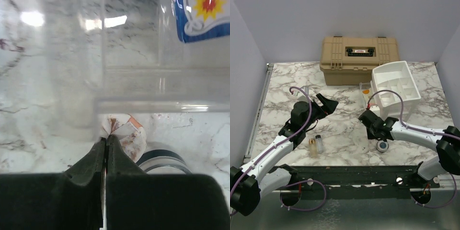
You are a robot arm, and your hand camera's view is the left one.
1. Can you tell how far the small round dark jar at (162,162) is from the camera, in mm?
175 mm
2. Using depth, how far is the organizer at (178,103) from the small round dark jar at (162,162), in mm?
58 mm
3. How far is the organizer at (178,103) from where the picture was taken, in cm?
17.9 cm
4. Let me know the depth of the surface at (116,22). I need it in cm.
15.8 cm
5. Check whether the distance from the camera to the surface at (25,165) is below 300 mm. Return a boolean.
true
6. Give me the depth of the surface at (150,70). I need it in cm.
17.0 cm
